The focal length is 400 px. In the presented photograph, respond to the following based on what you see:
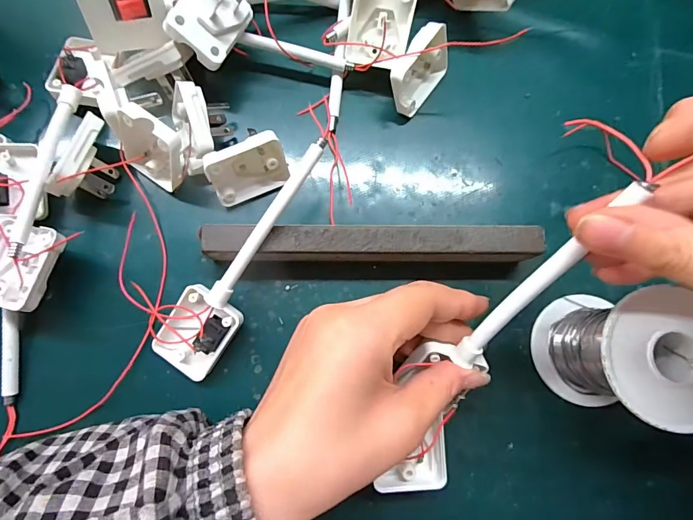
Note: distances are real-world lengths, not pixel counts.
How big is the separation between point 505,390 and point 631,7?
288 millimetres

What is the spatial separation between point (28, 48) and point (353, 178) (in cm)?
31.6

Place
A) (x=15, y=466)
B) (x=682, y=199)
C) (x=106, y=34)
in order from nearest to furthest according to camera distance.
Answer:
(x=682, y=199) < (x=15, y=466) < (x=106, y=34)

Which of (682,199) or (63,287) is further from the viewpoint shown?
(63,287)

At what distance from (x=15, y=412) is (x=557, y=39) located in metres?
0.43

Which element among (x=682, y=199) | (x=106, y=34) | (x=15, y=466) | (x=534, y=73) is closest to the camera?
(x=682, y=199)

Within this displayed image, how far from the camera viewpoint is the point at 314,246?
22.8cm

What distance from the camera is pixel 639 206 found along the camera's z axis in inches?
5.94

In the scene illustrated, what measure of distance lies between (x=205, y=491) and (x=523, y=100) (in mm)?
300

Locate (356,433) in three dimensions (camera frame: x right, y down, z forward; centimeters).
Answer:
(0.4, 6.9, 15.9)

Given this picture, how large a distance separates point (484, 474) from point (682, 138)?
196mm

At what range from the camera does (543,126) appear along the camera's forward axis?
0.28m

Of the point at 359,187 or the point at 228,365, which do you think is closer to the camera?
the point at 228,365

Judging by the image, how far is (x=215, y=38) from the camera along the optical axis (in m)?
0.23

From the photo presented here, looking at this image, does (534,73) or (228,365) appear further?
(534,73)

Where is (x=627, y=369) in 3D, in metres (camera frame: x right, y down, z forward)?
(0.129, 0.050, 0.195)

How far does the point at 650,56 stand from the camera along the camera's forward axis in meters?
0.30

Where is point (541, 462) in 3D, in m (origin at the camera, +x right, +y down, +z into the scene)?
(0.115, 0.120, 0.248)

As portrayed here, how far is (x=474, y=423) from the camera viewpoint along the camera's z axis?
0.814 feet

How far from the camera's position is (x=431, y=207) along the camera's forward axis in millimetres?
268

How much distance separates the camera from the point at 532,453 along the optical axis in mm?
247

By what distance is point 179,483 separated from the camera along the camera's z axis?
0.16 metres

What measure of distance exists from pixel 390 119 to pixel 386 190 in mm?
52
